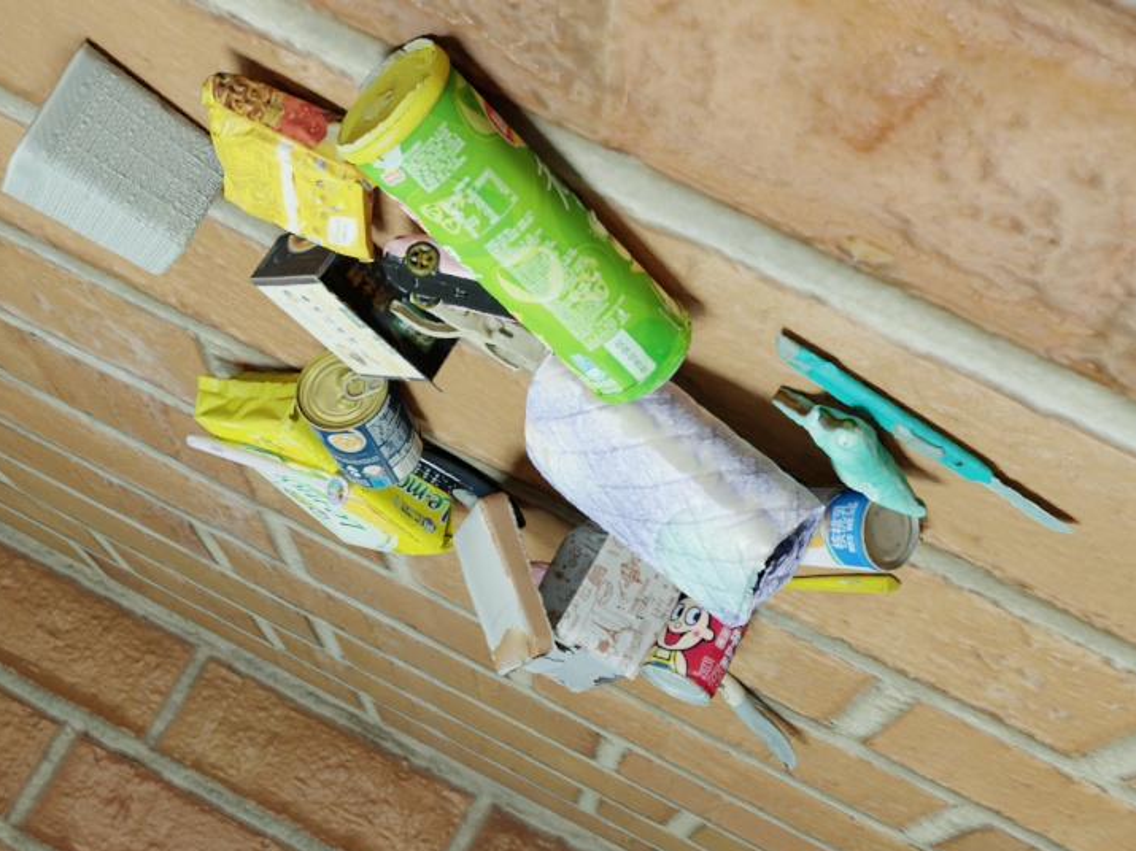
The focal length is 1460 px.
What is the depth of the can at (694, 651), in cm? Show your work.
Opposite edges: (708, 612), (668, 694)
True span parallel to the image plane: about 7.7 cm
Apparent span = sqrt((708 - 668)^2 + (694 - 612)^2) = 91 px
Depth = focal length * true span / apparent span = 1460 * 7.7 / 91 = 123.5 cm
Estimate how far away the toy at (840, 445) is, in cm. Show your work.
Opposite edges: (801, 392), (912, 516)
True span parallel to the image plane: about 9.7 cm
Apparent span = sqrt((912 - 801)^2 + (516 - 392)^2) = 166 px
Depth = focal length * true span / apparent span = 1460 * 9.7 / 166 = 85.3 cm
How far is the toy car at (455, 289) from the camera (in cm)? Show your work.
Opposite edges: (407, 237), (507, 320)
True span parallel to the image plane: about 8.0 cm
Apparent span = sqrt((507 - 407)^2 + (320 - 237)^2) = 130 px
Depth = focal length * true span / apparent span = 1460 * 8.0 / 130 = 89.8 cm
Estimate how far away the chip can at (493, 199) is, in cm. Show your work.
Opposite edges: (369, 80), (670, 380)
True span parallel to the image plane: about 22.5 cm
Apparent span = sqrt((670 - 369)^2 + (380 - 80)^2) = 425 px
Depth = focal length * true span / apparent span = 1460 * 22.5 / 425 = 77.3 cm
